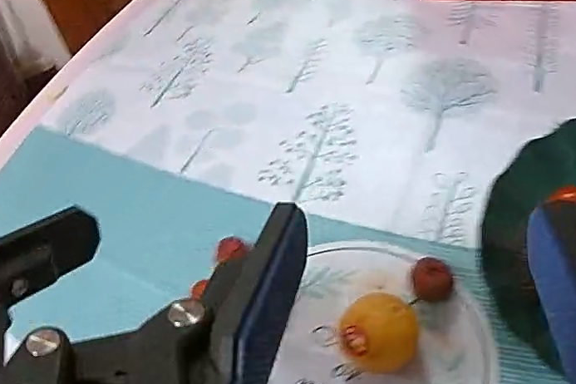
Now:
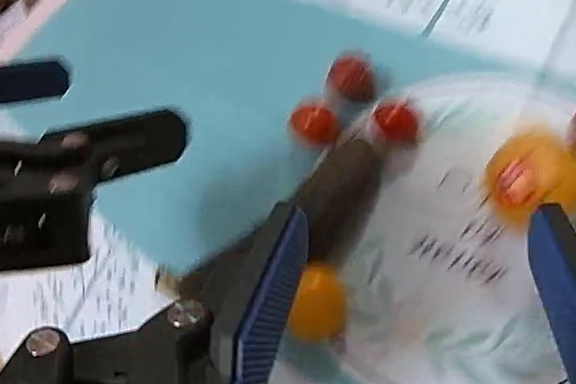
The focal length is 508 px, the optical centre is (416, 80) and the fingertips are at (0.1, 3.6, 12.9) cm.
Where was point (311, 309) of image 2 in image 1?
out of view
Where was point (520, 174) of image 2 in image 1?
[357, 336]
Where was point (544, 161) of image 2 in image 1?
[387, 315]
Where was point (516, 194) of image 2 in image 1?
[355, 350]
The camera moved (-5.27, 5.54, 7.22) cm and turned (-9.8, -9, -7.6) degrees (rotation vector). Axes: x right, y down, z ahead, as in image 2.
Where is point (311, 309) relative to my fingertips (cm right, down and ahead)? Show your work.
Same point in image 1: out of view, so can't triangulate
Depth by eye: about 21.1 cm
Right of the camera: about -4.8 cm
Down from the camera: about 10.4 cm
From the fingertips = (right, down, depth) - fingertips = (-4.8, 10.4, 21.1) - (0.1, 3.6, 12.9) = (-4.9, 6.8, 8.2) cm
Would closing now pinch that exact spot? no
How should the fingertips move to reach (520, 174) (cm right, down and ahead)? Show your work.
Same point in image 1: (357, 336)
Lens distortion: too large to triangulate
Depth by eye: about 22.1 cm
Right of the camera = (x - centre x) * depth / focal length = (520 - 416) * 22.1 / 508 = 4.5 cm
Down from the camera = (y - centre y) * depth / focal length = (174 - 80) * 22.1 / 508 = 4.1 cm
From the fingertips = (right, down, depth) - fingertips = (4.5, 4.1, 22.1) - (0.1, 3.6, 12.9) = (4.4, 0.5, 9.2) cm
Would closing now pinch that exact spot? no
